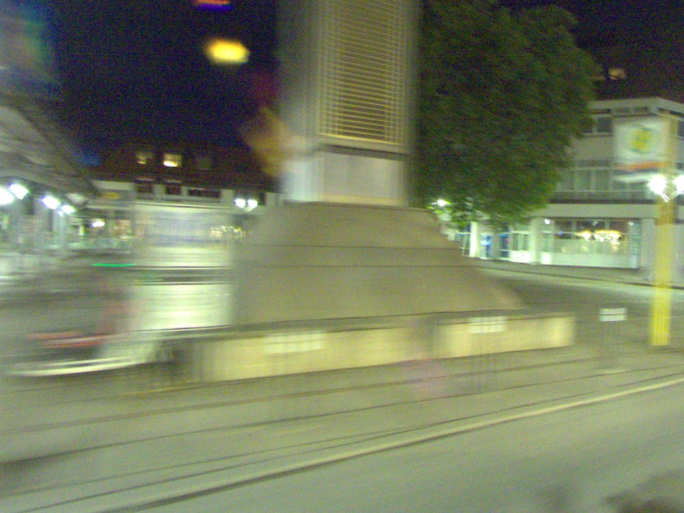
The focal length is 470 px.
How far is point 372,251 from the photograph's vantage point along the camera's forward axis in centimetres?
679

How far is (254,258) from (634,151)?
629 cm

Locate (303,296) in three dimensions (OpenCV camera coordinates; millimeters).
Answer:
(-479, 479, 5951)

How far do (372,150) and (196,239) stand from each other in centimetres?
385

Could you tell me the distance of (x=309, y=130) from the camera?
285 inches

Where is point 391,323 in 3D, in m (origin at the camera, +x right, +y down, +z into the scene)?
(0.63, 0.82, 5.97)

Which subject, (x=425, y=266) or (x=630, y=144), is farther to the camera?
(x=630, y=144)

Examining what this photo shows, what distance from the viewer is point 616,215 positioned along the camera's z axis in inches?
1262

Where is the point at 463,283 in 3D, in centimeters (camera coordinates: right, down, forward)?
(184, 39, 705)

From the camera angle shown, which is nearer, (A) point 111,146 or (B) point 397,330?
(B) point 397,330

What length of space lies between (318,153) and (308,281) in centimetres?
219

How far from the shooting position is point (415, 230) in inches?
286

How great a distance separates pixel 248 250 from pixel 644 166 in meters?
6.42

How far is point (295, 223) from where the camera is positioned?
6.53m

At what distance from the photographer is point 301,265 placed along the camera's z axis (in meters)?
6.22

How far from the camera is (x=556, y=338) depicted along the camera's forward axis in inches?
274

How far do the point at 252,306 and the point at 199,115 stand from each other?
2043 millimetres

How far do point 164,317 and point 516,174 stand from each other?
17.5 m

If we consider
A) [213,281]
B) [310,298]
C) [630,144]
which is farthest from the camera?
[630,144]

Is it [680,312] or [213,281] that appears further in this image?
[680,312]

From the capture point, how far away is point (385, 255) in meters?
6.81

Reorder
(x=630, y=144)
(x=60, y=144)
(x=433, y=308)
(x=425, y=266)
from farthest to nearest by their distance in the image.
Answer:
(x=60, y=144), (x=630, y=144), (x=425, y=266), (x=433, y=308)

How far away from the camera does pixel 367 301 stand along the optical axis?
6.28 meters
